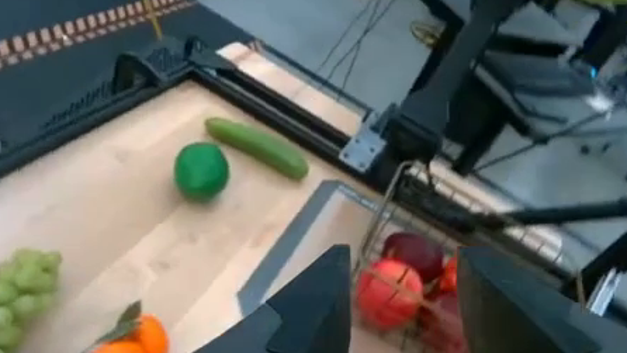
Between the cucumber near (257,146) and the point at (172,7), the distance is 2235 mm.
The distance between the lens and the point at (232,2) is 2932 mm.
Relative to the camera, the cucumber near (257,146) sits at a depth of 680 mm.
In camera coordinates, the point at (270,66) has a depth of 895 mm.
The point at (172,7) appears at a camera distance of 2613 mm.
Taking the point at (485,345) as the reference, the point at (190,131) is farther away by 606 mm.
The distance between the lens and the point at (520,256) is 724 mm.
